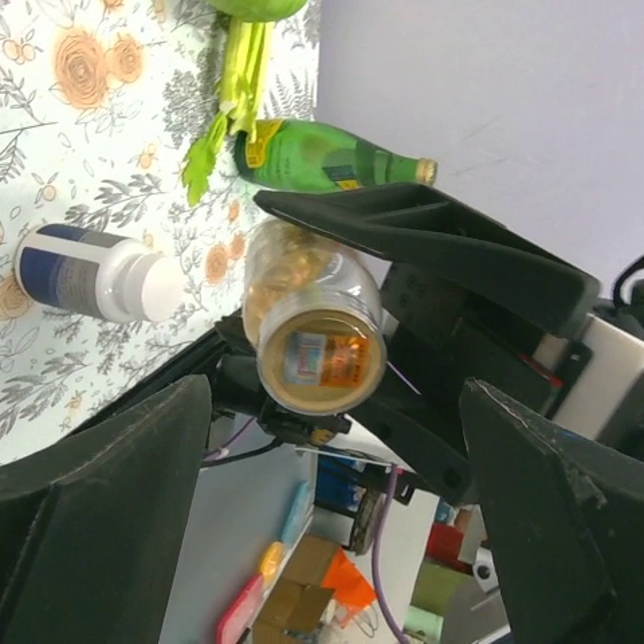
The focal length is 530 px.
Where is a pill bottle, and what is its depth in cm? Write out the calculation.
Location: (95, 274)
Opposite edges: (16, 253), (181, 295)
Span in the image = sqrt((181 - 16)^2 + (295 - 253)^2) = 170 px
Actual span: about 9.5 cm
Depth = focal length * actual span / span in the image = 530 * 9.5 / 170 = 29.6 cm
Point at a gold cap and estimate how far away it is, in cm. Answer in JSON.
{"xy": [425, 168], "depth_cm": 46.1}
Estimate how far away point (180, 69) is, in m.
0.400
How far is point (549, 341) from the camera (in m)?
0.193
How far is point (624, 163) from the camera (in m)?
0.596
